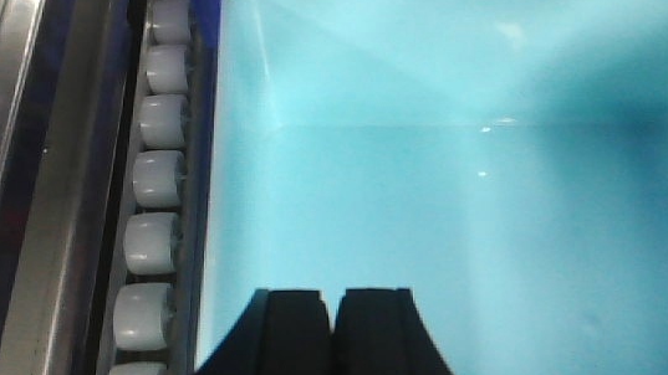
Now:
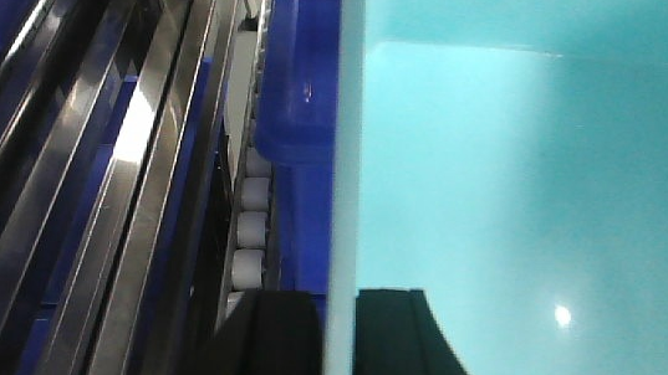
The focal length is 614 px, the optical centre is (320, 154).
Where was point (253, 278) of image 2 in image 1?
[176, 76]
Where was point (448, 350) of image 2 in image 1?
on the gripper
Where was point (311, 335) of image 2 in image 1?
on the gripper
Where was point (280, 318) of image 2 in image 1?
on the gripper
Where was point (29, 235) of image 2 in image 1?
out of view
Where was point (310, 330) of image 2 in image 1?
on the gripper
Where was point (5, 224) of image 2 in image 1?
out of view
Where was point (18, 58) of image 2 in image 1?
out of view
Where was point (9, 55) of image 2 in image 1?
out of view
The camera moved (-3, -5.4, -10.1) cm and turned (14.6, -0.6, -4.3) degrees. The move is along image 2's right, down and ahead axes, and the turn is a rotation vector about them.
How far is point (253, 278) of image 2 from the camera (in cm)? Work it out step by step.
In image 1: (176, 76)
Lens distortion: small
Corrected for the turn = (176, 76) rotated by (-14.6, 0.6, 4.3) degrees = (183, 223)
Parallax in x = 183 - 253 = -70 px
Pixels from centre = 183 - 320 = -137 px
Depth = (focal length * move right - pixels from centre * move ahead) / parallax = (614 * (-3) - (-137) * (-10.1)) / (-70) = (-1842 - 1383.7) / (-70) = -3225.7 / (-70) = 46.1 cm
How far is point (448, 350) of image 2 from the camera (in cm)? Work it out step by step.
In image 1: it moves with the camera, so can't triangulate
Estimated depth ≈ 9.0 cm
